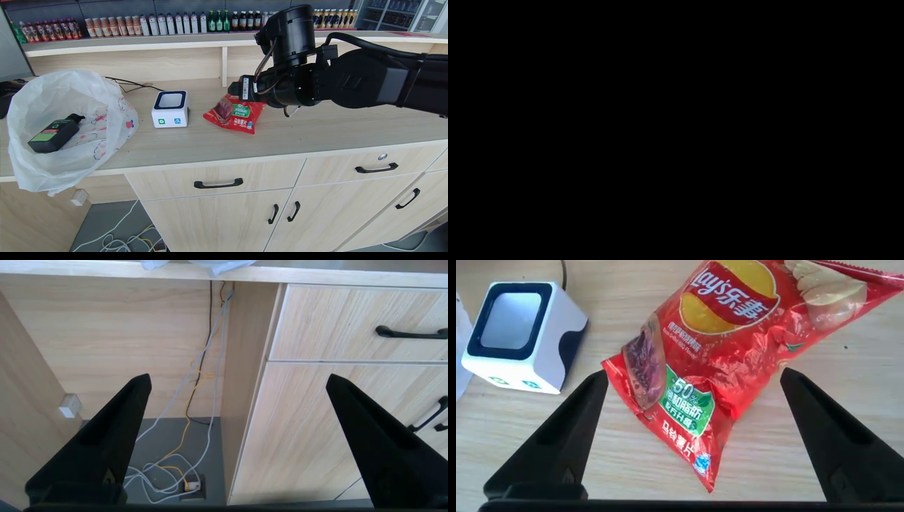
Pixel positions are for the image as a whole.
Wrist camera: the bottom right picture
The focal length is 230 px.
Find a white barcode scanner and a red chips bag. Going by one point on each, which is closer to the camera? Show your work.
White barcode scanner: at (516, 330), depth ≈ 24.7 cm
Red chips bag: at (722, 365), depth ≈ 17.1 cm
Depths: 17.1 < 24.7
Closer to the camera: red chips bag
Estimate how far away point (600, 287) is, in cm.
33.2
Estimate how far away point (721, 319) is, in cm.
17.8
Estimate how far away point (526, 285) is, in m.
0.255
